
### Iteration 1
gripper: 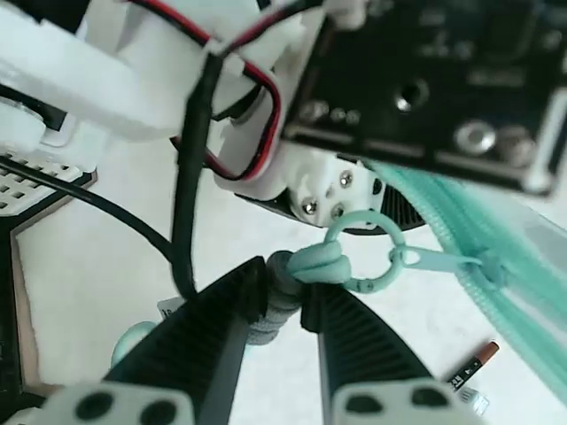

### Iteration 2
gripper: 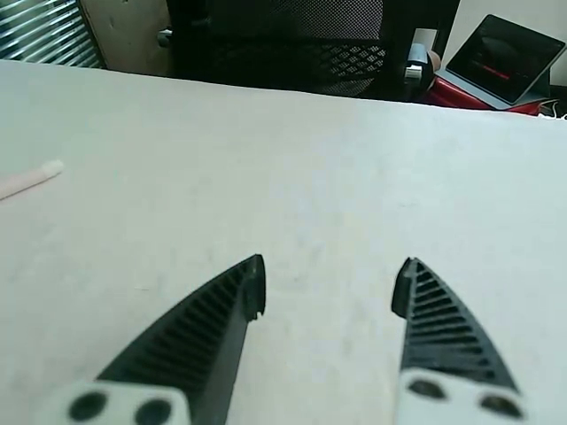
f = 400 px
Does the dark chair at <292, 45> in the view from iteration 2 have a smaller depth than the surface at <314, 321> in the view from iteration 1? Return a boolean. false
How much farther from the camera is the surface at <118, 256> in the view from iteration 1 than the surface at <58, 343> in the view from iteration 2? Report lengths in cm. 5.7 cm
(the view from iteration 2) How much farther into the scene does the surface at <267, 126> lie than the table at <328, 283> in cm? 12.7 cm
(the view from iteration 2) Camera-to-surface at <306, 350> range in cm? 22.1 cm
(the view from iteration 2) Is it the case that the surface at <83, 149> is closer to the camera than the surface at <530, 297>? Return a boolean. false
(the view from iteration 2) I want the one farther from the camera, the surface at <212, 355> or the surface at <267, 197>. the surface at <267, 197>
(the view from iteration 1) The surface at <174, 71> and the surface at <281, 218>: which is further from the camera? the surface at <281, 218>
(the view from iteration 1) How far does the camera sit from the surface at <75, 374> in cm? 26.3 cm
